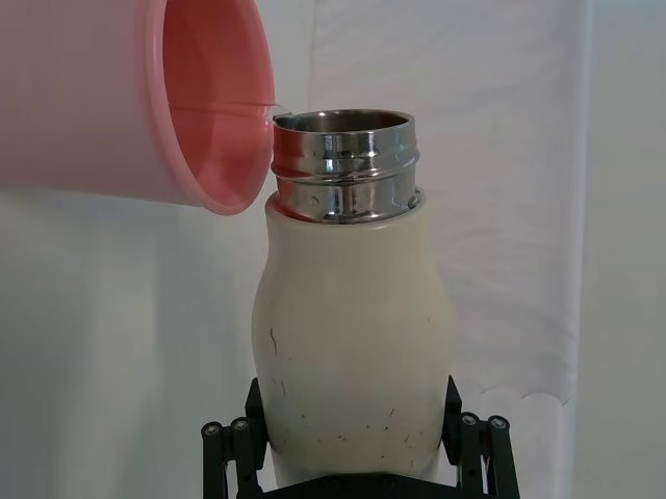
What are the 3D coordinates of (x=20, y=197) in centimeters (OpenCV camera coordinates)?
(-10.8, -2.0, 13.8)

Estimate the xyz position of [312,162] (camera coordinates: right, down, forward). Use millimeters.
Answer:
(-6, -24, 104)

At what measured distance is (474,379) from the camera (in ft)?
1.366

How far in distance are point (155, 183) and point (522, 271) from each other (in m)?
0.389

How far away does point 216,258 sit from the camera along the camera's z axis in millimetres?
279

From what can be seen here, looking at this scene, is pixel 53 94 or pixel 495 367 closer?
pixel 53 94

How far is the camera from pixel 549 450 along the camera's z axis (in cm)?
39.9

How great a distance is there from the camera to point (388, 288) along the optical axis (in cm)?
11.2

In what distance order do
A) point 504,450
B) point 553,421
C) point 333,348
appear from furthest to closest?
point 553,421 → point 504,450 → point 333,348

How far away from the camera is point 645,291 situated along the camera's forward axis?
0.430m

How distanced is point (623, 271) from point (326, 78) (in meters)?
0.386

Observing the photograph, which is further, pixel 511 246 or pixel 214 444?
pixel 511 246

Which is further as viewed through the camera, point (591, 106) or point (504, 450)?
point (591, 106)

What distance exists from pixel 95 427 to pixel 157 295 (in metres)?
0.068

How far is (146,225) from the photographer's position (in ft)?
0.671

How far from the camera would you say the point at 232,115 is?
0.137 meters

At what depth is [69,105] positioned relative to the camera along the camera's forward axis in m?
0.087

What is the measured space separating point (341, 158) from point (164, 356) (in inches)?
6.90

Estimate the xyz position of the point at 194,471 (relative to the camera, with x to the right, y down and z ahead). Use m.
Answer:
(-0.091, 0.139, 0.261)

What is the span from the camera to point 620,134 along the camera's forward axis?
0.426 meters

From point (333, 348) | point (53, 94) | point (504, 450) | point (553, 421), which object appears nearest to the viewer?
point (53, 94)

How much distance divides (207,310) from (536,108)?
0.366m

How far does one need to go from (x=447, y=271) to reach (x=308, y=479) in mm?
319
